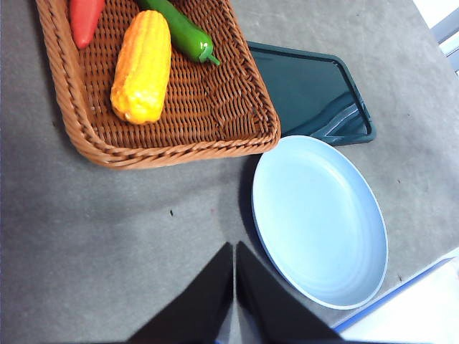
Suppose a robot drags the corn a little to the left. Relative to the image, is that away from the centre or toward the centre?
away from the centre

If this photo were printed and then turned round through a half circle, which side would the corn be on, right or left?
right

